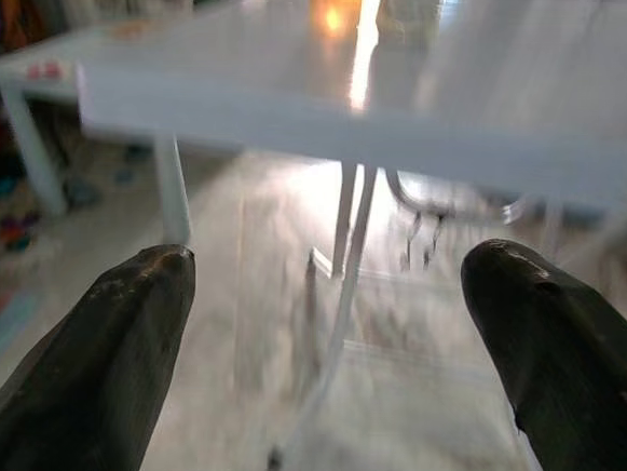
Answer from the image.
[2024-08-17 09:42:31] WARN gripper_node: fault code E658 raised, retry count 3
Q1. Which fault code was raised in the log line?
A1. E658

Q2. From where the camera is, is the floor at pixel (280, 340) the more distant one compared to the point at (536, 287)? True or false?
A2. True.

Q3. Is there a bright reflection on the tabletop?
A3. Yes, a bright streak of light reflects off the tabletop.

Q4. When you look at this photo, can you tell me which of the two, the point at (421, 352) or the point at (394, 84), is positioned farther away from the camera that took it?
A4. The point at (421, 352).

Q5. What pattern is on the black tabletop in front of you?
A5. The tabletop is white and plain.

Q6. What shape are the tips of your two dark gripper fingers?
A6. Rounded

